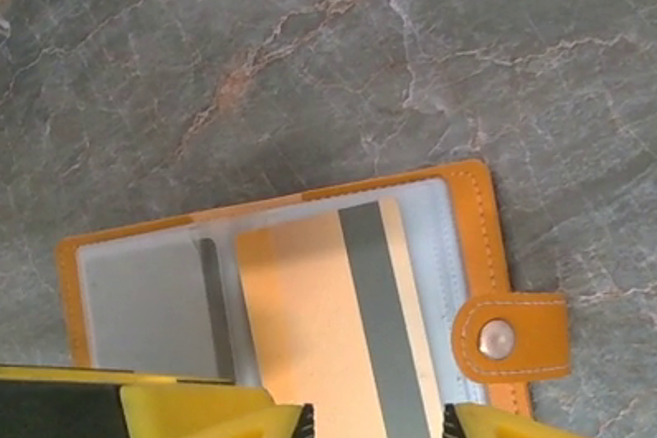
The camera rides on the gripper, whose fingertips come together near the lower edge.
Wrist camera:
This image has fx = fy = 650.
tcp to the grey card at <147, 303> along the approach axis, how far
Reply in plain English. I'd say 110 mm.
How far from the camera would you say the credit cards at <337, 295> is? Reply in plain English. That's 194 mm.
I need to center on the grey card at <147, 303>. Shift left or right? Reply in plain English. Going by the photo, left.
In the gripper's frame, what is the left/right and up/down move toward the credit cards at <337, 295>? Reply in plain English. Shift 12 mm left and 41 mm down.
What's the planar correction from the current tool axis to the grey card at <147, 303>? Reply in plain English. The gripper should go 78 mm left and 57 mm down.
